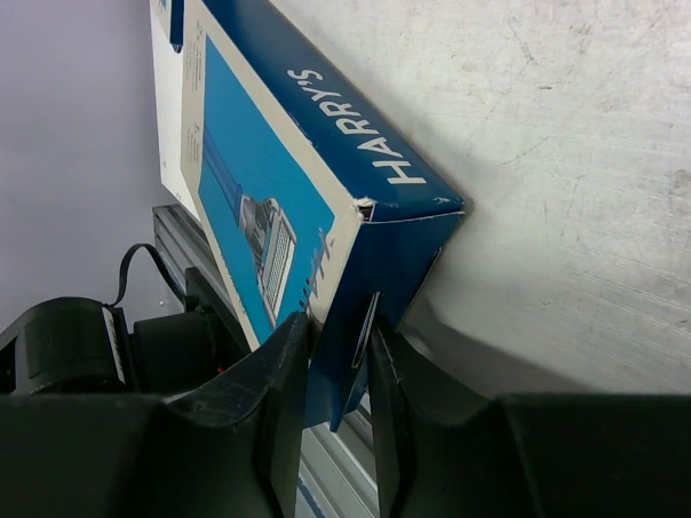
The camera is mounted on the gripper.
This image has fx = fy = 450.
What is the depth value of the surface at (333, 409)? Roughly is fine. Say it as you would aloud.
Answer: Sixteen centimetres.
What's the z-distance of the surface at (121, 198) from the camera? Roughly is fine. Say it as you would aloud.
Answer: Fifty-six centimetres.
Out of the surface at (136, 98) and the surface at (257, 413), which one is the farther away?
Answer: The surface at (136, 98).
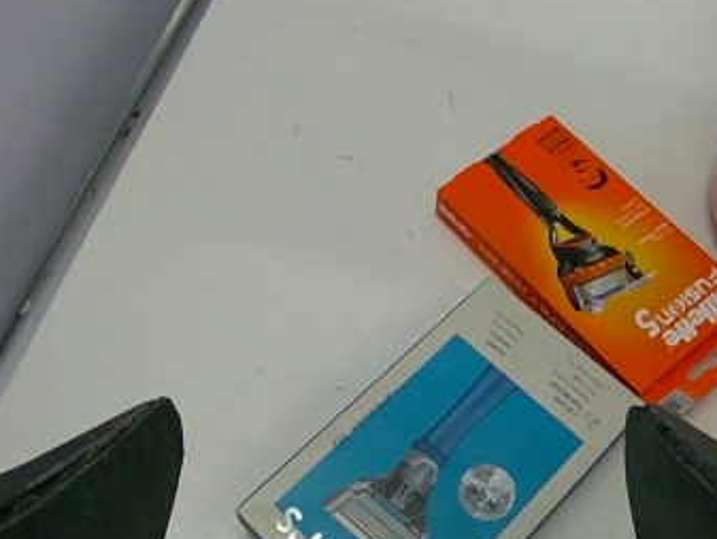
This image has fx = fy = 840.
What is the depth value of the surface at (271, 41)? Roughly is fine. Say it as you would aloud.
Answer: Sixty-one centimetres.
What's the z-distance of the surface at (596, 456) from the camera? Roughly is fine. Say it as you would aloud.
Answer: Forty-one centimetres.
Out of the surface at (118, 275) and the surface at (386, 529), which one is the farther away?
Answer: The surface at (118, 275).
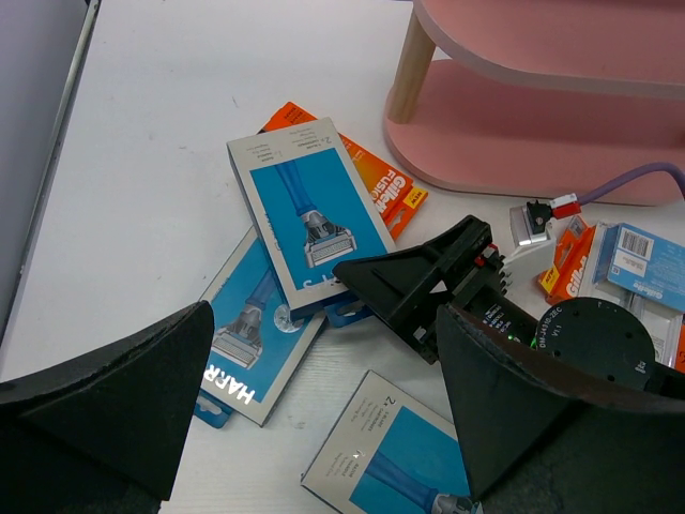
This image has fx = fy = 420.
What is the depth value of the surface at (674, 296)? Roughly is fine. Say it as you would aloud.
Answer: Forty-one centimetres.
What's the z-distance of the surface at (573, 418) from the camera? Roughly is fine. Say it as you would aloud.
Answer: Six centimetres.
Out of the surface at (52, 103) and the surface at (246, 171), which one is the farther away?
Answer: The surface at (52, 103).
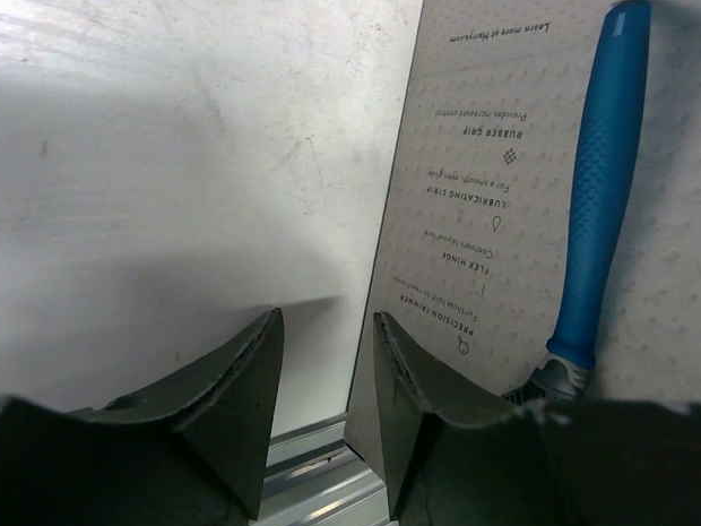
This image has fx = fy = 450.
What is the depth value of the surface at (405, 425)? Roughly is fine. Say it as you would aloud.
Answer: Seven centimetres.
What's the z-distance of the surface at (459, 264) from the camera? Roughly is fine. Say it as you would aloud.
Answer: Fifteen centimetres.
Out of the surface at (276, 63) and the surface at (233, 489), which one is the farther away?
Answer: The surface at (276, 63).
